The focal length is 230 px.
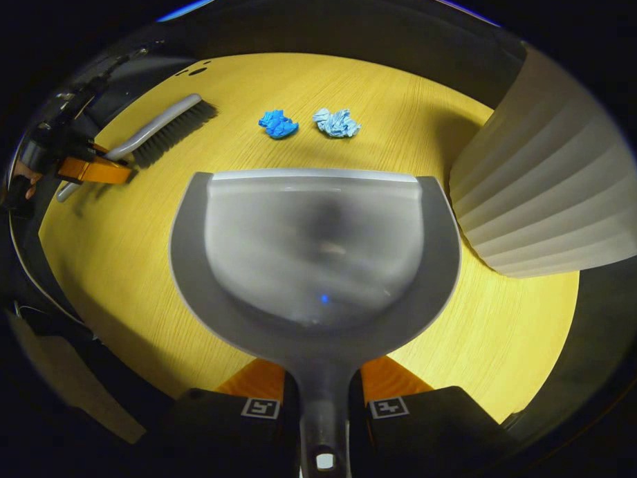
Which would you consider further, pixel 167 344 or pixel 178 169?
pixel 178 169

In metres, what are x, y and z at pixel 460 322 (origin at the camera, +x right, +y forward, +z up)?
(0.148, 0.180, -0.096)

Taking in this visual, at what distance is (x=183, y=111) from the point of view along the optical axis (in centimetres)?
21.3

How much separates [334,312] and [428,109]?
1.273 feet

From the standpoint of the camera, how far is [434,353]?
0.170m

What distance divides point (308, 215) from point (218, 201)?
0.076m

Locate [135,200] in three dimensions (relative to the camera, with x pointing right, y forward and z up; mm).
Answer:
(-243, 214, 61)

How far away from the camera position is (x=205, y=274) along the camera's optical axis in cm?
14.3

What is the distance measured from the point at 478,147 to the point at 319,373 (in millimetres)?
242

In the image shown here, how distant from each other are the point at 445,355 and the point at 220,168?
13.30 inches

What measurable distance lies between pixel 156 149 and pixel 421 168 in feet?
1.160

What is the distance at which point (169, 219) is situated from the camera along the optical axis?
0.679 feet

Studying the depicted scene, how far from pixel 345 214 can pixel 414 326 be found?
0.347ft

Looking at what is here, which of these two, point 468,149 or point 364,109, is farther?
point 364,109

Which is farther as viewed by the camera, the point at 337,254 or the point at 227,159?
the point at 227,159

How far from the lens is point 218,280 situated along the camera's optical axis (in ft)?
0.493

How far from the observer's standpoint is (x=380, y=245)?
166 mm

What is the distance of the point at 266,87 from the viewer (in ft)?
0.960

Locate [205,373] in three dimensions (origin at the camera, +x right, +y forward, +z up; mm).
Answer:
(-112, 157, -148)

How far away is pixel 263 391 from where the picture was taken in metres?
0.075

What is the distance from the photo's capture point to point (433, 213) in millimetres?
160
